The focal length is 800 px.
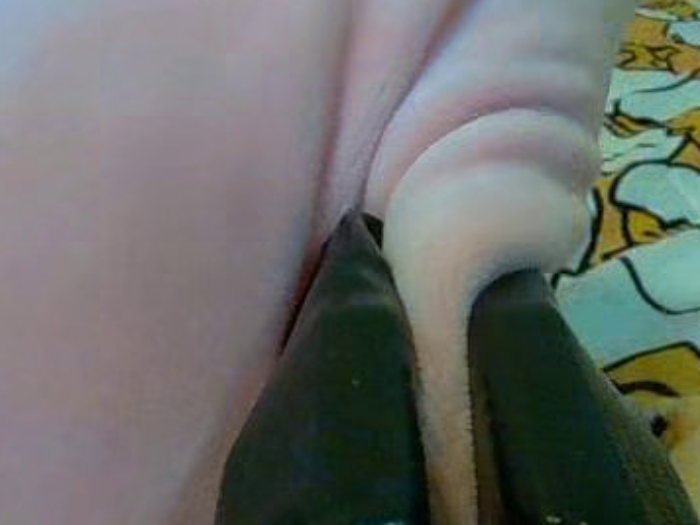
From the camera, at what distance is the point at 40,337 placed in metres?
0.08

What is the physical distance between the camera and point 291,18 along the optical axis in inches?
4.24

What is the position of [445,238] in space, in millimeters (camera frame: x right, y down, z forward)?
(10, -2, 81)

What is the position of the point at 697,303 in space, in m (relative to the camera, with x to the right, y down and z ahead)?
(0.185, 0.022, 0.426)

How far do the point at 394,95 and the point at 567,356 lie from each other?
0.05 meters

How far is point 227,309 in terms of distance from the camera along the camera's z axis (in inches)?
3.60

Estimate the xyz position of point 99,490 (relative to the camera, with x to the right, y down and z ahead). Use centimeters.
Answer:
(-2.5, 2.3, 8.2)

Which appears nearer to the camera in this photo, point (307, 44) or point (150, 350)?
point (150, 350)

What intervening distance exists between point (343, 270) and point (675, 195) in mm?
508

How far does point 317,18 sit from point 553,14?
0.03 m

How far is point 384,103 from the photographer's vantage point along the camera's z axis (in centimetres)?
10.4

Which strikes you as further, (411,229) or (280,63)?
(280,63)

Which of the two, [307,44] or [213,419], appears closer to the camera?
[213,419]

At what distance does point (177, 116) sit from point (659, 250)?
0.43 m

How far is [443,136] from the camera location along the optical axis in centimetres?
9.7

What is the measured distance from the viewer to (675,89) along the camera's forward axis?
0.71 metres

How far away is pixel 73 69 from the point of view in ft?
0.34

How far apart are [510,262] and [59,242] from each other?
0.05 m

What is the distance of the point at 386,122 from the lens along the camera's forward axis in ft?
0.34

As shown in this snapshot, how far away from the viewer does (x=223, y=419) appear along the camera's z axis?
0.09 meters

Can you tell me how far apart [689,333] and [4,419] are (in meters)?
0.38
